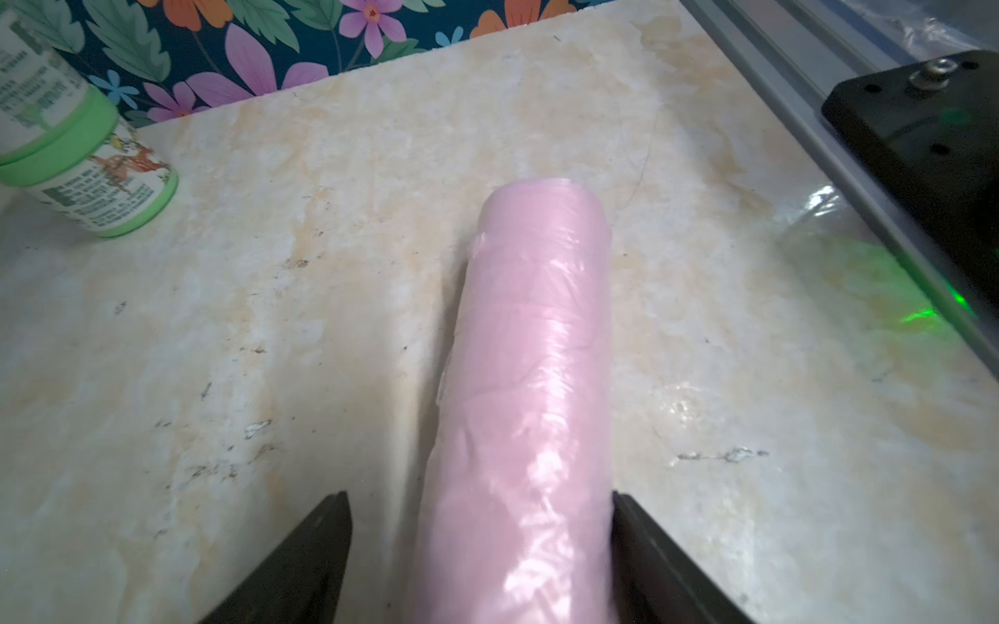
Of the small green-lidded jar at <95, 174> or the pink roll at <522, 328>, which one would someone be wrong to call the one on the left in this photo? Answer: the pink roll
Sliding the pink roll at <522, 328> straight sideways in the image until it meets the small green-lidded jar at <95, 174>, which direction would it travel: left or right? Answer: left
